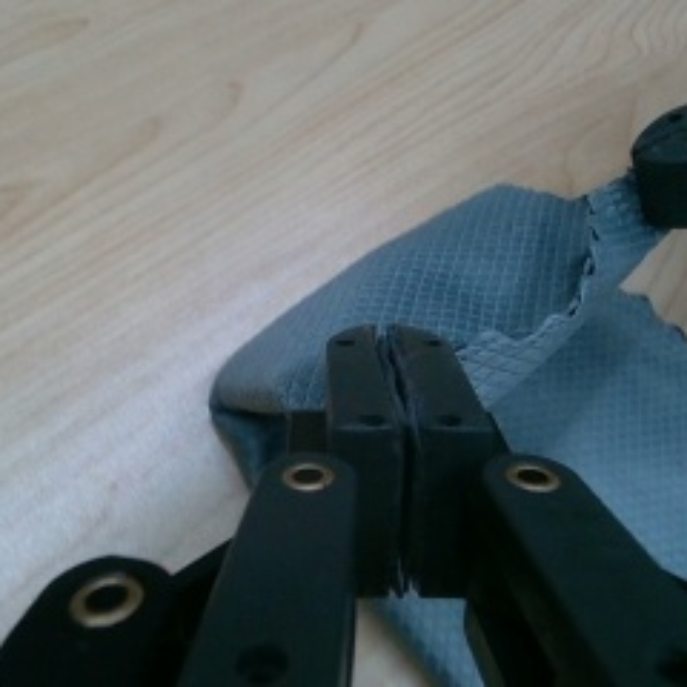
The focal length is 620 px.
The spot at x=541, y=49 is 0.0 centimeters above the table.
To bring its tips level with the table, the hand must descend 4.1 centimeters.
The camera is 13.9 centimeters above the table.
